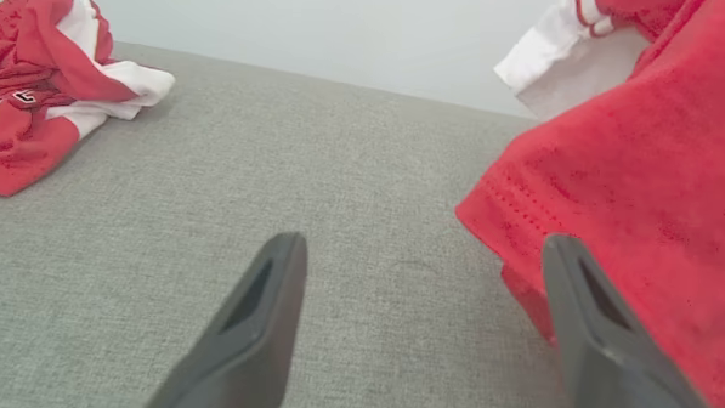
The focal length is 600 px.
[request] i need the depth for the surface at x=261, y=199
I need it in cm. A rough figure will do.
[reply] The camera is 30cm from the surface at x=261, y=199.
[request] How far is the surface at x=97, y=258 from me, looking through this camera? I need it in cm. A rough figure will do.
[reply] About 25cm.
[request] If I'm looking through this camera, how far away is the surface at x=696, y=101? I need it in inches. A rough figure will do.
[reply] The surface at x=696, y=101 sits about 6in away.
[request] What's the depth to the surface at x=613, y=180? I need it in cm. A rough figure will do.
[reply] It's roughly 15cm from the lens.
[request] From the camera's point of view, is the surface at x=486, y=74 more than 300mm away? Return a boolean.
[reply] true
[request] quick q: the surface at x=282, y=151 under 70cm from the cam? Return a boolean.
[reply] true
